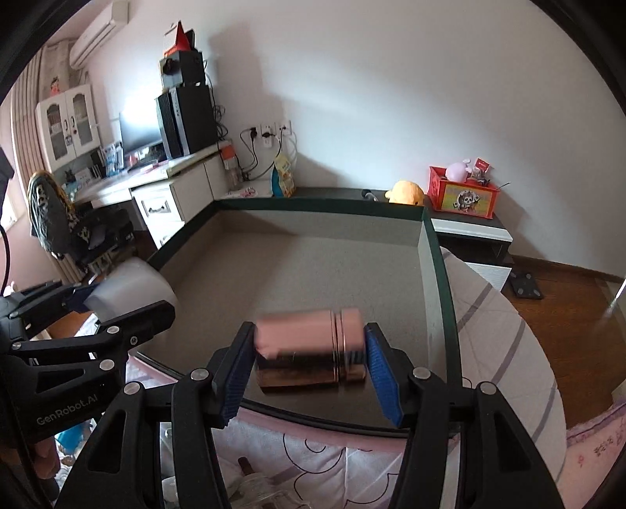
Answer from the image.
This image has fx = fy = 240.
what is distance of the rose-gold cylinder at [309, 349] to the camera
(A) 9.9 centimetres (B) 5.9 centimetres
A
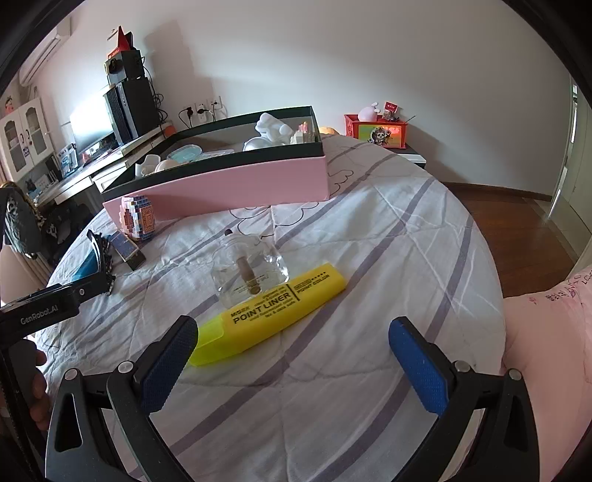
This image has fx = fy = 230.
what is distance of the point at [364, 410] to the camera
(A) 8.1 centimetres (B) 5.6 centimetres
A
